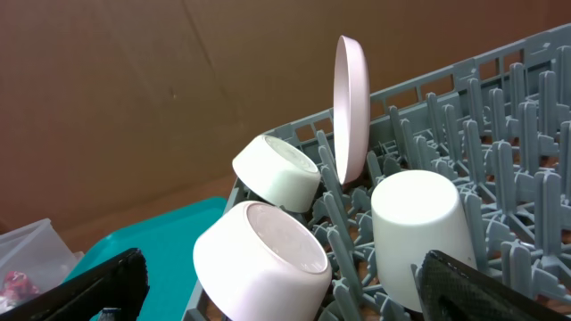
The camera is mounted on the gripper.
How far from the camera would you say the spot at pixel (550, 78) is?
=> The range from the camera to the spot at pixel (550, 78) is 31.2 centimeters.
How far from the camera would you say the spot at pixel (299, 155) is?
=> The range from the camera to the spot at pixel (299, 155) is 37.1 centimeters.
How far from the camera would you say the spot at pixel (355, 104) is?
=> The range from the camera to the spot at pixel (355, 104) is 28.5 centimeters.
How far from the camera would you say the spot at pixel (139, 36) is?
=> The range from the camera to the spot at pixel (139, 36) is 53.8 centimeters.
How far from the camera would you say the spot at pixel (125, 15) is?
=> The range from the camera to the spot at pixel (125, 15) is 52.3 centimeters.
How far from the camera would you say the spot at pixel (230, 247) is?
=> The range from the camera to the spot at pixel (230, 247) is 19.7 centimeters.
